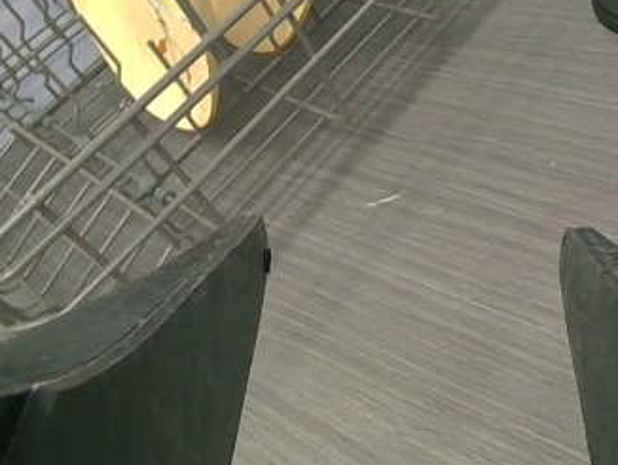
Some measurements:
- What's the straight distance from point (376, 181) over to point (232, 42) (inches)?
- I'd say 6 inches.
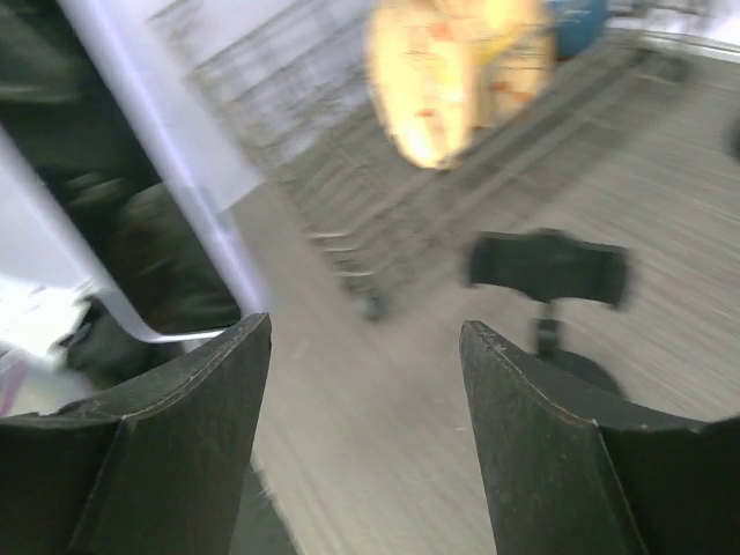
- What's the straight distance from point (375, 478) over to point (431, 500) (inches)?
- I'd say 2 inches.
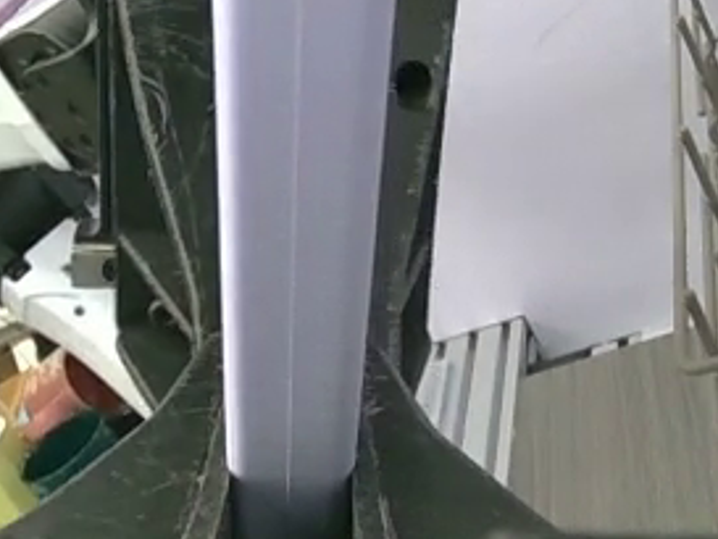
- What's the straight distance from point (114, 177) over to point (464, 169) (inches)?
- I'd say 24 inches.
